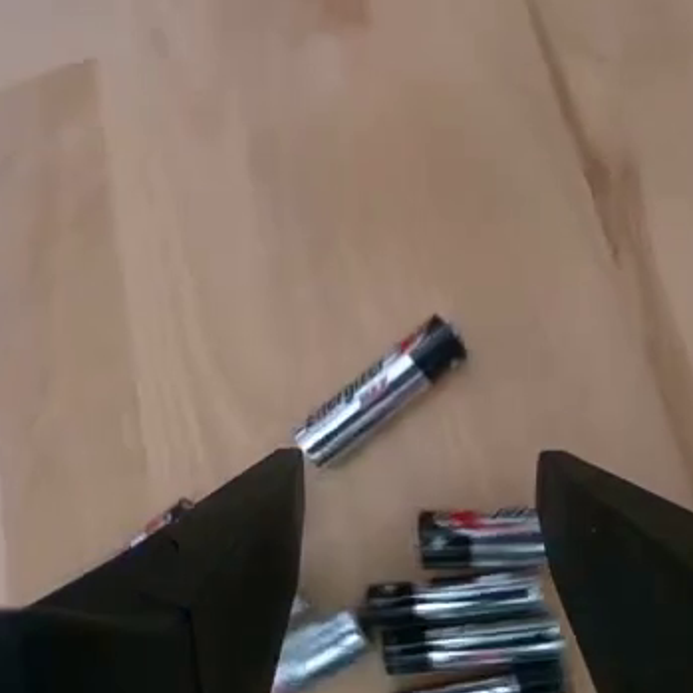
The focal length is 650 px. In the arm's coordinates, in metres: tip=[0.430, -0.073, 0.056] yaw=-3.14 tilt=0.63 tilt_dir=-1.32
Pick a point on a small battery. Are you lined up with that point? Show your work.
Small battery: pixel (322, 646)
Going straight down, the gripper lands at: (455, 496)
Gap right in the picture ≈ -0.032 m
Gap up in the picture ≈ -0.035 m
Picture right, in the arm's axes = (cos(yaw), sin(yaw)) = (cos(-3.14), sin(-3.14)) = (-1.000, -0.002)
Picture up, in the arm's axes = (-sin(yaw), cos(yaw)) = (0.002, -1.000)
Move = gap right · picture right + gap up · picture up = -0.032 · (-1.000, -0.002) + (-0.035) · (0.002, -1.000) = (0.032, 0.035) m
Target = tip + move = (0.430, -0.073) + (0.032, 0.035) = (0.462, -0.038) m
Length of the move = √(0.032² + 0.035²) = 0.047 m
Lined up (within 0.02 m)? 0.047 ≥ 0.02, so no
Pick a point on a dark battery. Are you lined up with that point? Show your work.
Dark battery: pixel (495, 596)
Going straight down, the gripper lands at: (455, 496)
Gap right in the picture ≈ 0.009 m
Gap up in the picture ≈ -0.023 m
Picture right, in the arm's axes = (cos(yaw), sin(yaw)) = (cos(-3.14), sin(-3.14)) = (-1.000, -0.002)
Picture up, in the arm's axes = (-sin(yaw), cos(yaw)) = (0.002, -1.000)
Move = gap right · picture right + gap up · picture up = 0.009 · (-1.000, -0.002) + (-0.023) · (0.002, -1.000) = (-0.009, 0.023) m
Target = tip + move = (0.430, -0.073) + (-0.009, 0.023) = (0.421, -0.050) m
Length of the move = √((-0.009)² + 0.023²) = 0.025 m
Lined up (within 0.02 m)? 0.025 ≥ 0.02, so no
